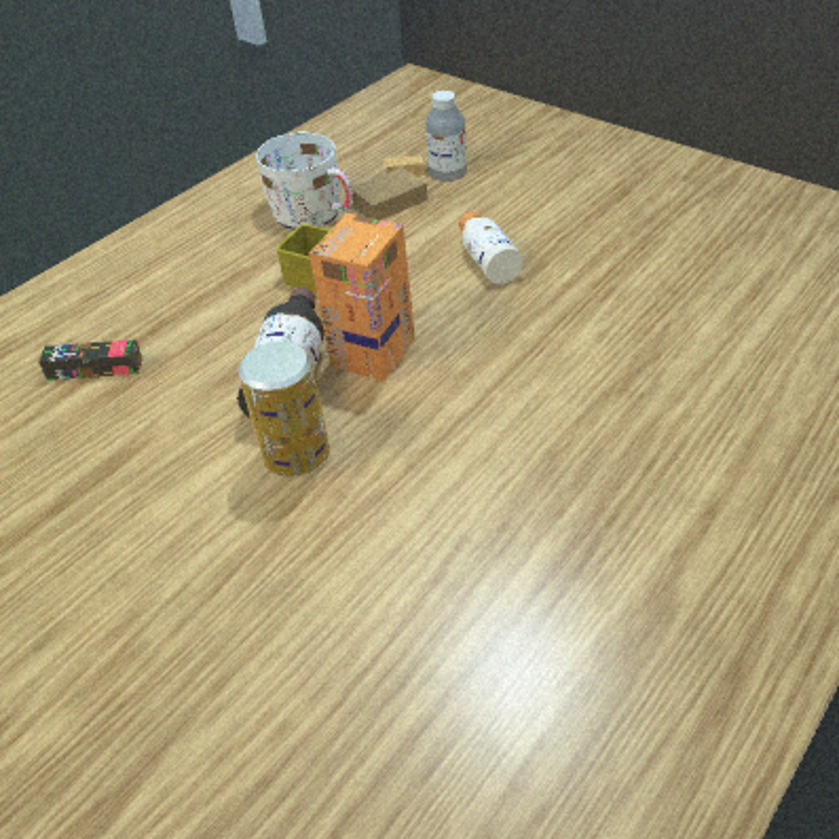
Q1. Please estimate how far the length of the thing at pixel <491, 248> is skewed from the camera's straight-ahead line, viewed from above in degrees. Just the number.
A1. 16

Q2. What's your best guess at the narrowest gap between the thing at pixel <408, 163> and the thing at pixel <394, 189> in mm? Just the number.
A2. 17

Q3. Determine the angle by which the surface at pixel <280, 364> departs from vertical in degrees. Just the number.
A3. 90

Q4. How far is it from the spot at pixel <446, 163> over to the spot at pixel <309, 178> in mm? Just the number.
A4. 206

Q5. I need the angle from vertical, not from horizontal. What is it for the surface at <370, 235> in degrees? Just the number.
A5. 90

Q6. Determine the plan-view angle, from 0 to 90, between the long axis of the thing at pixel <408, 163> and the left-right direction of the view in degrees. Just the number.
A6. 5

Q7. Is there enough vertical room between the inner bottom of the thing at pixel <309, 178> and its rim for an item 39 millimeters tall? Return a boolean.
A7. True

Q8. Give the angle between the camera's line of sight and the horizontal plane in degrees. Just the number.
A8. 44

